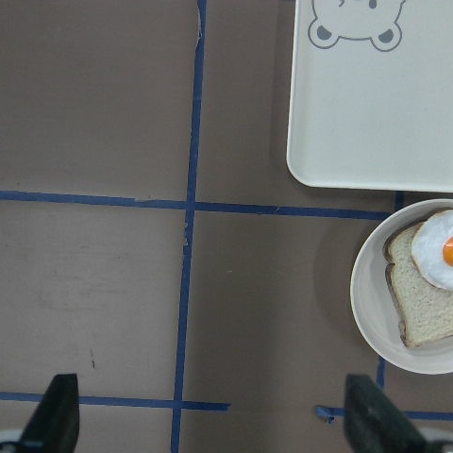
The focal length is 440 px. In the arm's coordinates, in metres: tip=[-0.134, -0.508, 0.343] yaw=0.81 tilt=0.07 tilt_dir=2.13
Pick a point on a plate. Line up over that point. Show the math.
Plate: at (376, 315)
Where the gripper would land: (182, 265)
Offset right in the picture ≈ 0.223 m
Offset up in the picture ≈ -0.062 m
Picture right, in the arm's axes = (cos(yaw), sin(yaw)) = (cos(0.81), sin(0.81)) = (0.689, 0.724)
Picture up, in the arm's axes = (-sin(yaw), cos(yaw)) = (-0.724, 0.689)
Move = offset right × picture right + offset up × picture up = 0.223 × (0.689, 0.724) + (-0.062) × (-0.724, 0.689) = (0.199, 0.119) m
Goal = tip + move = (-0.134, -0.508) + (0.199, 0.119) = (0.065, -0.389) m
Length of the move = √(0.199² + 0.119²) = 0.232 m
Lined up before moving (within 0.02 m)? 0.232 ≥ 0.02, so no
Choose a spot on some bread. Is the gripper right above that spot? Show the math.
Bread: at (434, 313)
Where the gripper would land: (182, 265)
Offset right in the picture ≈ 0.284 m
Offset up in the picture ≈ -0.059 m
Picture right, in the arm's axes = (cos(yaw), sin(yaw)) = (cos(0.81), sin(0.81)) = (0.689, 0.724)
Picture up, in the arm's axes = (-sin(yaw), cos(yaw)) = (-0.724, 0.689)
Move = offset right × picture right + offset up × picture up = 0.284 × (0.689, 0.724) + (-0.059) × (-0.724, 0.689) = (0.238, 0.165) m
Goal = tip + move = (-0.134, -0.508) + (0.238, 0.165) = (0.104, -0.343) m
Length of the move = √(0.238² + 0.165²) = 0.290 m
Lined up (within 0.02 m)? 0.290 ≥ 0.02, so no
